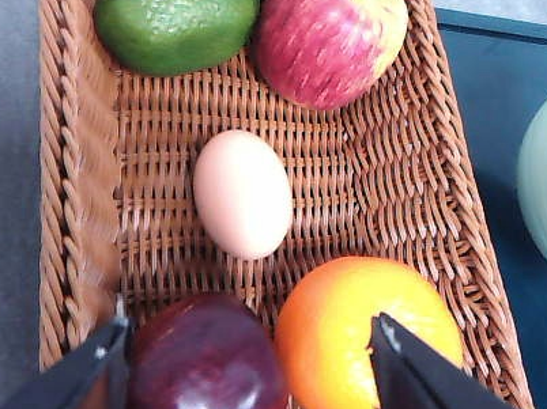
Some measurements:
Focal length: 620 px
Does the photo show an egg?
Yep.
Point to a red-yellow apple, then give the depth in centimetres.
column 331, row 26, 28.1 centimeters
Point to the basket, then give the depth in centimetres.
column 76, row 132, 23.3 centimeters
